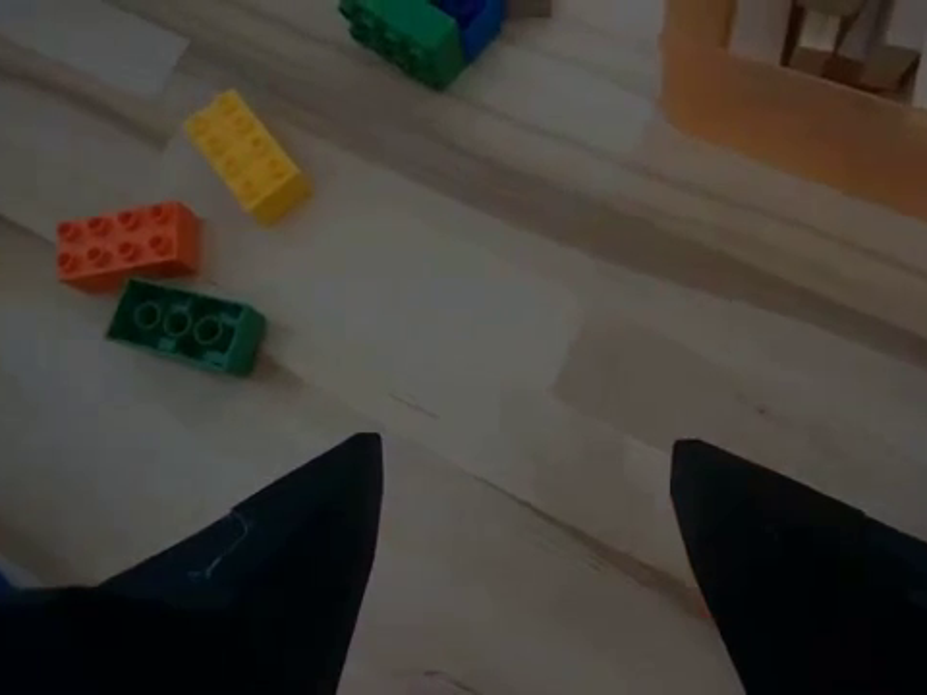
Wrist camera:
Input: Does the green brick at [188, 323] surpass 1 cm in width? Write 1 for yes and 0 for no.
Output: 1
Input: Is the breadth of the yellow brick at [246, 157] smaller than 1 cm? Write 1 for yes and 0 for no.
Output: 0
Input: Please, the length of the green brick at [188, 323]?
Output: 7.0 cm.
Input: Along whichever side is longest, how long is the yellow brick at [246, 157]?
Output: 6.9 cm.
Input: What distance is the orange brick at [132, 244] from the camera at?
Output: 29.7 cm.
